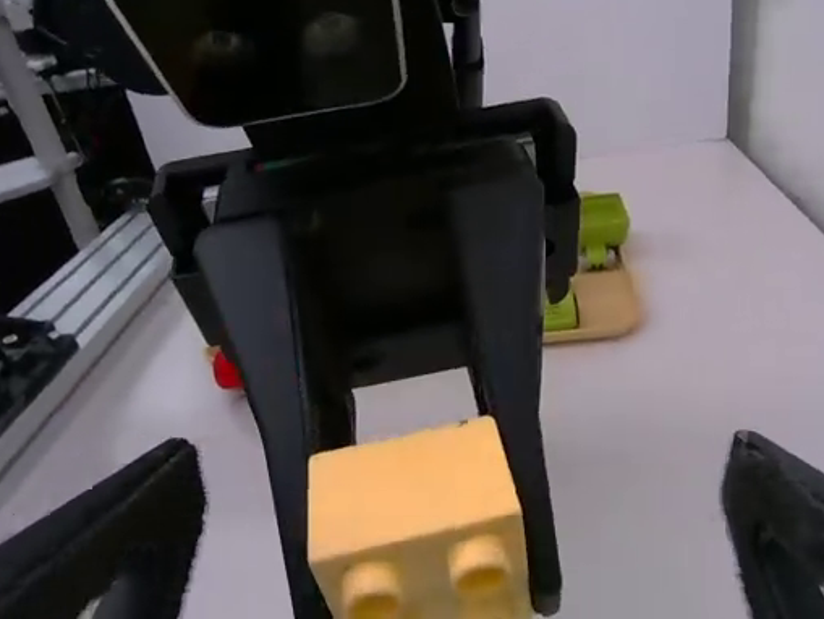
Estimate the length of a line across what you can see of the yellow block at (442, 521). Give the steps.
Actual size: about 3.2 cm
Opposite edges: (308, 532), (521, 516)
Size in pixels = sqrt((521 - 308)^2 + (532 - 516)^2) = 214 px
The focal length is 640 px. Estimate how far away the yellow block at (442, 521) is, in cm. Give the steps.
Distance = focal length * actual size / size in pixels = 640 * 3.2 / 214 = 9.6 cm
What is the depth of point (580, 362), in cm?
49.1
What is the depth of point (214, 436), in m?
0.475
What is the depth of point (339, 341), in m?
0.158
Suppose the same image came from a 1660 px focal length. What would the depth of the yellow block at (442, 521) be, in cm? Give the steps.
Distance = focal length * actual size / size in pixels = 1660 * 3.2 / 214 = 24.8 cm
